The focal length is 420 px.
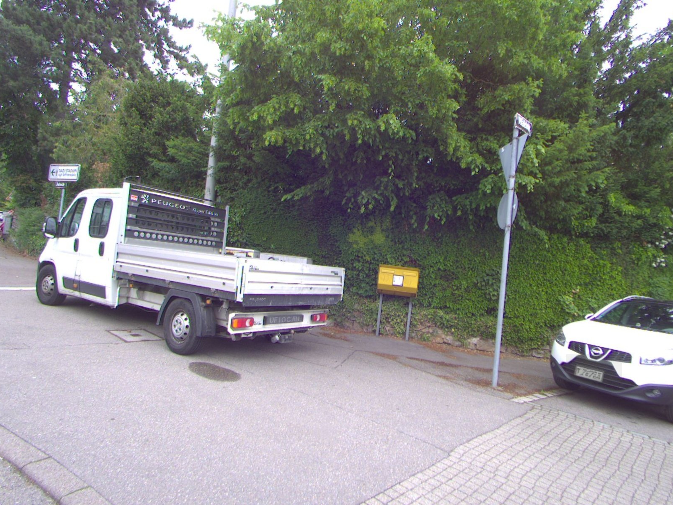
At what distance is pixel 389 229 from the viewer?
8.94 metres

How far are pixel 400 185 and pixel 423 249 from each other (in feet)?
5.82

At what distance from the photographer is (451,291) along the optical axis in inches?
345

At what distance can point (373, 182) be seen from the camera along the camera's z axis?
8.35 metres

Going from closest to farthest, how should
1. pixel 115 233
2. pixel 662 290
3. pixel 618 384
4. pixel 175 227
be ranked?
pixel 618 384 → pixel 115 233 → pixel 175 227 → pixel 662 290

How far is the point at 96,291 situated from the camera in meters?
6.80

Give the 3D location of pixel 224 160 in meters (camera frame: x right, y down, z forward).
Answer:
(-2.76, -2.19, 10.47)

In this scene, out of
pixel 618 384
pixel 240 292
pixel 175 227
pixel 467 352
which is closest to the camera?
pixel 240 292

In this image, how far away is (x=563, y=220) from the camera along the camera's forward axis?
8.54 m

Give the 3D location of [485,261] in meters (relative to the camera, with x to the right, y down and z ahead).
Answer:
(3.18, 0.19, 8.70)

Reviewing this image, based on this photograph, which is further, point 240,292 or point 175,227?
point 175,227

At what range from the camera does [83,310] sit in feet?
25.8

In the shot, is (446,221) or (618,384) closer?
(618,384)

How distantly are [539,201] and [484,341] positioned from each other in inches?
121

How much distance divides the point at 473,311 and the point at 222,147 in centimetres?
687

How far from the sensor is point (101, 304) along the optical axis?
22.2ft

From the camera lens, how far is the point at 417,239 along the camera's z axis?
350 inches

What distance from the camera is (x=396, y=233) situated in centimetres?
893

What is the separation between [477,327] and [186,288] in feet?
20.0

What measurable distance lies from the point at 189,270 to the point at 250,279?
101 centimetres

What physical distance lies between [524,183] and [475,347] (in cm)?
389

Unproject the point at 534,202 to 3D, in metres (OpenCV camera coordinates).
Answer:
(4.21, -1.02, 8.65)
